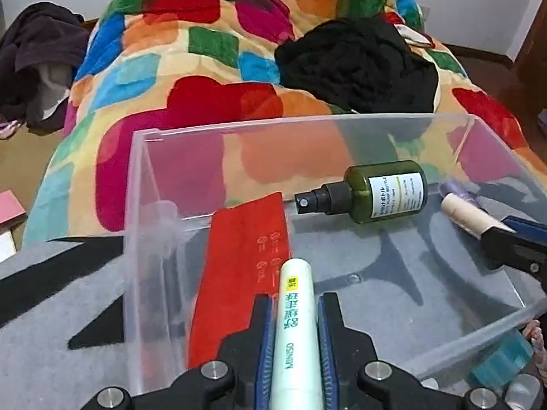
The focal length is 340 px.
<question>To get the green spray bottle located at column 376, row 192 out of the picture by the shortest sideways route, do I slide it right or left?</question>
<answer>right</answer>
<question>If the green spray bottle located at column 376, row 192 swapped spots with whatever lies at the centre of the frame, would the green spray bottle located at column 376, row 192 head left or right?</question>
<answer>left</answer>
